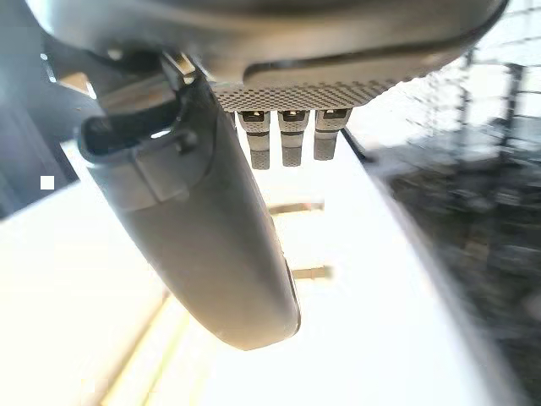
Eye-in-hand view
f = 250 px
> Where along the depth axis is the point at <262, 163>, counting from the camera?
0.160 m.
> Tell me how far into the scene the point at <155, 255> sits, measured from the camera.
0.074 m.
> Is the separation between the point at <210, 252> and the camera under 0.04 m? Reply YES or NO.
NO.
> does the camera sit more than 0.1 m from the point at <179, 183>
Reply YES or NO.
NO.
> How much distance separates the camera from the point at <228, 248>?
0.075 m.
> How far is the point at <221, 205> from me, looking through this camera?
0.069 m.
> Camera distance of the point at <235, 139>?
0.067 m.
